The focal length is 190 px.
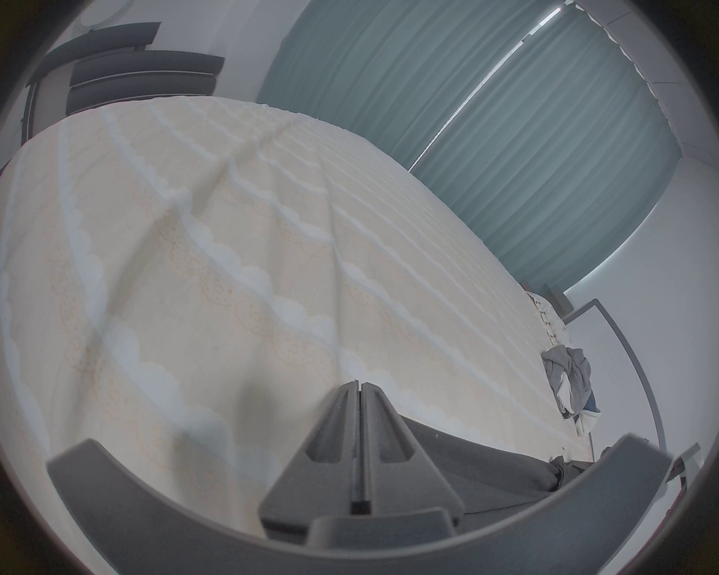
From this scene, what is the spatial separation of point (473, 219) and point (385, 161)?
95.5cm

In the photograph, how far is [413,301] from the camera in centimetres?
19.9

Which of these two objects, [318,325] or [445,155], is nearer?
[318,325]

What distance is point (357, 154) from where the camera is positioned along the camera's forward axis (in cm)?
51.2

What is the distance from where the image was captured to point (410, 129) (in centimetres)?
113.5

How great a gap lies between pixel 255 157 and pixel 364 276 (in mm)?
206

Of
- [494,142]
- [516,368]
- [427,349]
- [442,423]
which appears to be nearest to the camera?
[442,423]

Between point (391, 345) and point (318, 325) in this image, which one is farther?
point (391, 345)

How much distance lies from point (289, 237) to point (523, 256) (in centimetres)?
184.2

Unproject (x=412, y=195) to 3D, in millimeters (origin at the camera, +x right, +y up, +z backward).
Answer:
(162, 278, -541)

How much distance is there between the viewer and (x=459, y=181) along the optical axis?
3.958 ft

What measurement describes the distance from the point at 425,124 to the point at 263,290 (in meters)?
1.603

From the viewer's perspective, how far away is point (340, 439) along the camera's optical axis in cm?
5.4

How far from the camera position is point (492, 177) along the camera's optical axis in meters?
1.104

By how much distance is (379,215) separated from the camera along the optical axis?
286 millimetres

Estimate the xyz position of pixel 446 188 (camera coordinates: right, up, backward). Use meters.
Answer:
(0.653, 0.735, -1.262)

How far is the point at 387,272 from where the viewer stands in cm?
20.2

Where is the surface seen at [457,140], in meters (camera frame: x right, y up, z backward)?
(0.695, 1.030, -1.068)

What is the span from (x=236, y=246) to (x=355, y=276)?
3.86 inches

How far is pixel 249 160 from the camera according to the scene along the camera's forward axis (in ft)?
0.616

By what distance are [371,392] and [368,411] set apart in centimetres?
1.4

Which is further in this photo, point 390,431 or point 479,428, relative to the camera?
point 479,428

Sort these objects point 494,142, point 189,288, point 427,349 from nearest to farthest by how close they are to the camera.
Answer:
point 189,288
point 427,349
point 494,142
